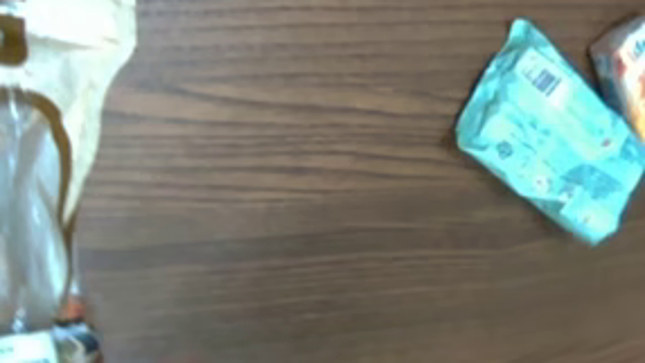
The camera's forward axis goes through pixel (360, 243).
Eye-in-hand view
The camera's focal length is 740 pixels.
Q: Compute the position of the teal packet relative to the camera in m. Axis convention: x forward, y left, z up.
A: (0.415, -0.114, 0.054)
